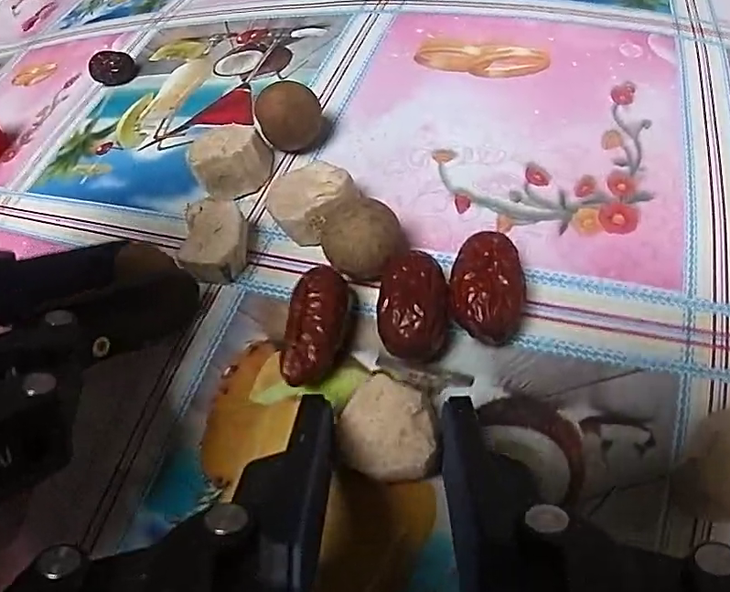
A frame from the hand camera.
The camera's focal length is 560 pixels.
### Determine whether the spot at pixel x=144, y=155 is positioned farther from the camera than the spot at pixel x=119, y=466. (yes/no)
Yes

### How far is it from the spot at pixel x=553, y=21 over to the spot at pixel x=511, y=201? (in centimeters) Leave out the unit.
10.6

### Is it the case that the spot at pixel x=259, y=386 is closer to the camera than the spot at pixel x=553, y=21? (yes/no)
Yes

